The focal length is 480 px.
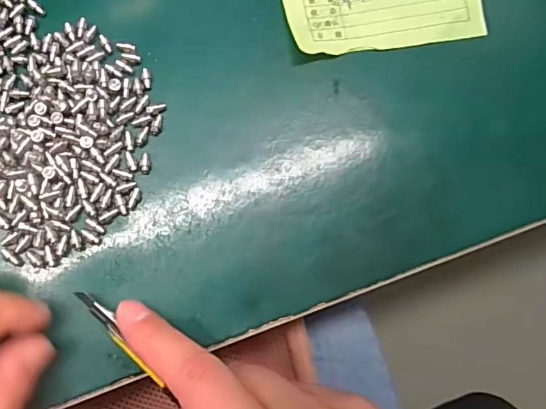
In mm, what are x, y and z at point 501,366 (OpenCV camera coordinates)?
(586, 429, 1503)

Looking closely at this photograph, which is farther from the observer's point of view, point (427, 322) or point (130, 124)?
point (427, 322)

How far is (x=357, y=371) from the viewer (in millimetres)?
422

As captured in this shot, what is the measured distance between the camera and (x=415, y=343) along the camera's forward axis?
5.681ft

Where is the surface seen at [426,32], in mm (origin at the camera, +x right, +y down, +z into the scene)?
(73, -88, 256)

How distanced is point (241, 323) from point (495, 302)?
1463 mm

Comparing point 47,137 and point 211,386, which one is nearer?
point 211,386

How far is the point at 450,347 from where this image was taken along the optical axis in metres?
1.630

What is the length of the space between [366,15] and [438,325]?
1548 millimetres

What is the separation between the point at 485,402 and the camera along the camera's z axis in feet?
1.397

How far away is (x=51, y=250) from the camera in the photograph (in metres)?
0.202

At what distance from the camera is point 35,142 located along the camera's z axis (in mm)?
206

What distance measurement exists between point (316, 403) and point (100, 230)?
111mm

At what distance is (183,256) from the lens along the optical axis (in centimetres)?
21.7

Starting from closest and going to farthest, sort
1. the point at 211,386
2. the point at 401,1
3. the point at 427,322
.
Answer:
the point at 211,386
the point at 401,1
the point at 427,322

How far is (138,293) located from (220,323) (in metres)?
0.039

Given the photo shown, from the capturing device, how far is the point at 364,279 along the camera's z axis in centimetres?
23.3

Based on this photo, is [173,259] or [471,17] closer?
[173,259]

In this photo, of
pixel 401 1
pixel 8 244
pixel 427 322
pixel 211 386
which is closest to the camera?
pixel 211 386

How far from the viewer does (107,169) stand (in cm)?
21.2

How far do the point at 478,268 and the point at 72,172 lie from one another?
1488 mm

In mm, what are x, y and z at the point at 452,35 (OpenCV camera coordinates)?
(86, -86, 259)

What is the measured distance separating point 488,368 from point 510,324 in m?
0.154
